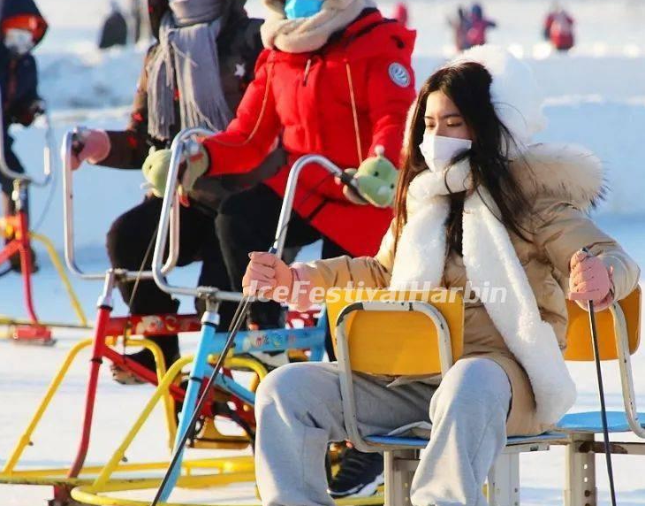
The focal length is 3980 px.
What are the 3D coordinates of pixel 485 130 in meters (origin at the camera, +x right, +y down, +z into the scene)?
(0.32, -0.24, 7.85)

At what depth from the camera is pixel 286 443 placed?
24.6 feet

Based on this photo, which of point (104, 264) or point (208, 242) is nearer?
point (208, 242)

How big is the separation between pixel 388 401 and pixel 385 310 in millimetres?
288

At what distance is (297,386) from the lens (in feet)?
25.0

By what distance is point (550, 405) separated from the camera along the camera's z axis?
754 centimetres

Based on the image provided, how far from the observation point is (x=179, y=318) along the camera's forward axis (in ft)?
37.5

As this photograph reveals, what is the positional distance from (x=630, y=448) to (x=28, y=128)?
22718 mm

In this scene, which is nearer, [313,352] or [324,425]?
[324,425]

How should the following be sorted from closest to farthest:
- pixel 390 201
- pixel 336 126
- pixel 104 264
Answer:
pixel 390 201 → pixel 336 126 → pixel 104 264

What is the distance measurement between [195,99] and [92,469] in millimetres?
1366

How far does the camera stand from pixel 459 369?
7.34m

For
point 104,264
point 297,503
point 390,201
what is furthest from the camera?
point 104,264

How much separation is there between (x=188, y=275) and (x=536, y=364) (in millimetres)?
20054

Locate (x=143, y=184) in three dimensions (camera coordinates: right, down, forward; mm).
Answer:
(-520, -199, 11597)

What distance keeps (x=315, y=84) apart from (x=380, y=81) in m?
0.23

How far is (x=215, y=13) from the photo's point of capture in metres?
12.3

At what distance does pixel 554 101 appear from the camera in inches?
1455

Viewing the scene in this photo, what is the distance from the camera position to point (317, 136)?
1118 cm

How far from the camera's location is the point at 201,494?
464 inches

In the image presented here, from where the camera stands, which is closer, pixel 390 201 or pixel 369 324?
pixel 369 324

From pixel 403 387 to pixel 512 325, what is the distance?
0.31 m

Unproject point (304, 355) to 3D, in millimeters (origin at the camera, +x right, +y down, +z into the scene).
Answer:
(-51, 288, 11226)
